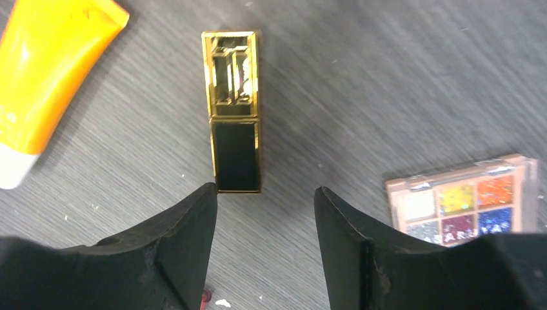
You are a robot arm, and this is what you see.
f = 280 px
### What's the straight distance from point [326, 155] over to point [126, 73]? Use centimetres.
11.3 cm

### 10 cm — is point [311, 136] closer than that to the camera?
no

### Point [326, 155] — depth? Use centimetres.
15.1 cm

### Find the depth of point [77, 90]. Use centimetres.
14.0 cm

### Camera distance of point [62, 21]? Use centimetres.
12.4 cm

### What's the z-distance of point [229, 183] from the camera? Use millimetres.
142 mm

